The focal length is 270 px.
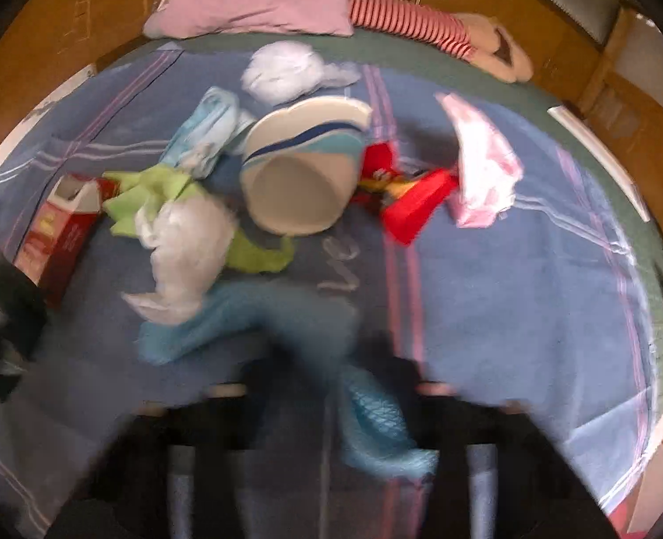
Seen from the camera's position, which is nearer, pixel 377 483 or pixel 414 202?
pixel 377 483

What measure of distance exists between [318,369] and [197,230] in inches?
3.26

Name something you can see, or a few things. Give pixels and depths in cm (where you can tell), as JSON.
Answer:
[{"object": "white paper cup", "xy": [301, 177], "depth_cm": 12.6}, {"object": "light-blue mesh wrapper", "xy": [372, 420]}]

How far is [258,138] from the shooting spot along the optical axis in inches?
6.23

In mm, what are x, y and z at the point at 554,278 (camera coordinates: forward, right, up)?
(175, 191, -8)

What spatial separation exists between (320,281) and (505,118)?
0.433m

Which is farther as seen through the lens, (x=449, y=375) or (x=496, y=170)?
(x=496, y=170)

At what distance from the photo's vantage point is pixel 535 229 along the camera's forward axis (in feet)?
0.658

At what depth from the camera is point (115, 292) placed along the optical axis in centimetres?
12.2

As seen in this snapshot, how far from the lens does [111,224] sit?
0.469ft

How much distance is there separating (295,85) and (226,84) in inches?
4.38

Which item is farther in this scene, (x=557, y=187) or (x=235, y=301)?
(x=557, y=187)

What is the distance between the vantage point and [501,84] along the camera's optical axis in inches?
20.98

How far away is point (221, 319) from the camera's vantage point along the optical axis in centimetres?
11.2

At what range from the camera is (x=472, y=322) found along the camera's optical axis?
0.146 m

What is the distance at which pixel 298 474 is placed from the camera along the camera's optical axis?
3.77 inches

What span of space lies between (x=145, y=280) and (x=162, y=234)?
4.4 centimetres

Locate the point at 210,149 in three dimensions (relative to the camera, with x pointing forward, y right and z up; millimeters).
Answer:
(155, -80, 80)
